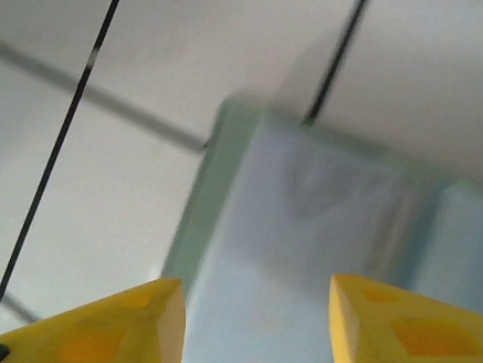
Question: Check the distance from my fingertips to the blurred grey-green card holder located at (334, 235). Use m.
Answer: 0.053 m

